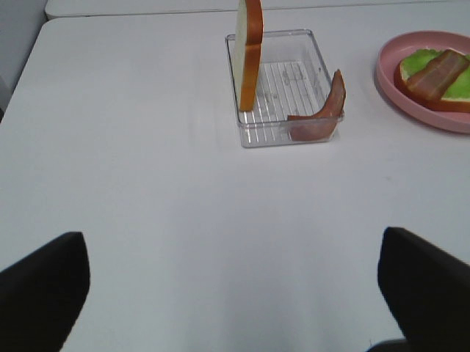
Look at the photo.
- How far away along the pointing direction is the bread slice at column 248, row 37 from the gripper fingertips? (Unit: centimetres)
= 35.8
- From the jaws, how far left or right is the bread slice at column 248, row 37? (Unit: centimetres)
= 2.3 to the right
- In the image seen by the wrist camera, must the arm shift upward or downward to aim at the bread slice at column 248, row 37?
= up
